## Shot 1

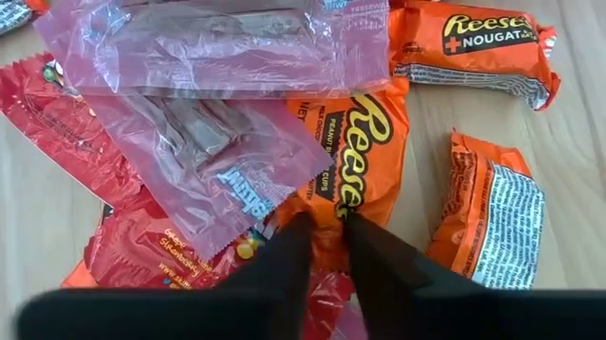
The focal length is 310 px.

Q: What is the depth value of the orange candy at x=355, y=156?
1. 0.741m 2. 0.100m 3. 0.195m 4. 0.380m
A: 2. 0.100m
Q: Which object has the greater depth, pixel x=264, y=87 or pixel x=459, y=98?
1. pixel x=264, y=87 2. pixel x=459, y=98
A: 2. pixel x=459, y=98
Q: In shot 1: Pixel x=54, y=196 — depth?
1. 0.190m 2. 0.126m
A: 2. 0.126m
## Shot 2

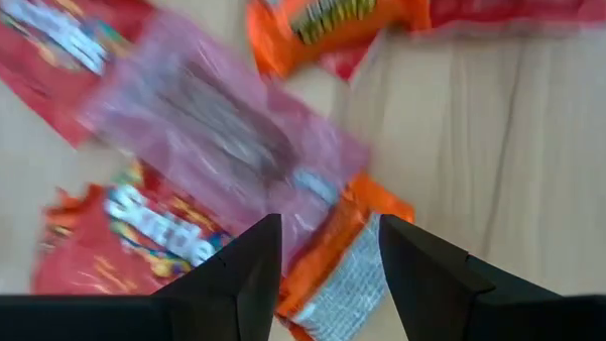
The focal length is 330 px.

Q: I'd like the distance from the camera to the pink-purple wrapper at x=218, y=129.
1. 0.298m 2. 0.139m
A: 2. 0.139m
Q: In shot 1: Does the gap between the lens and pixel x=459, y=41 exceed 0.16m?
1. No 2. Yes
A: 1. No
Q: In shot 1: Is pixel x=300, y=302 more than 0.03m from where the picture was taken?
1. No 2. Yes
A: 2. Yes
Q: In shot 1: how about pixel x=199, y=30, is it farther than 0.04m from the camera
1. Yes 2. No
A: 1. Yes
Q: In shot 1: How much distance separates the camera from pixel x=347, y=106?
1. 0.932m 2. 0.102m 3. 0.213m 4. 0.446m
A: 2. 0.102m
